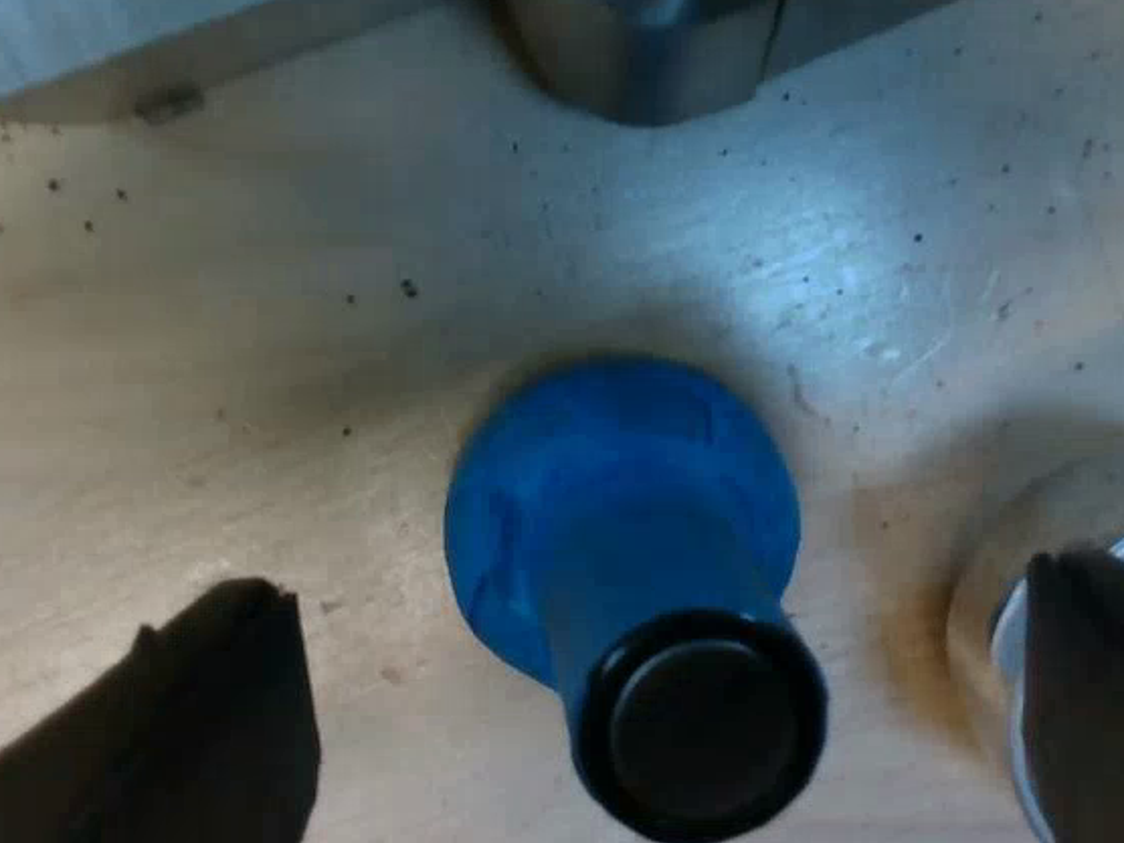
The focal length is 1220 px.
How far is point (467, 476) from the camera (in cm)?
16.7
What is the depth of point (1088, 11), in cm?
17.9
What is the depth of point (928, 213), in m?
0.180
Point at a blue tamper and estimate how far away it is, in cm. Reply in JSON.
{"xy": [621, 526], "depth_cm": 13.7}
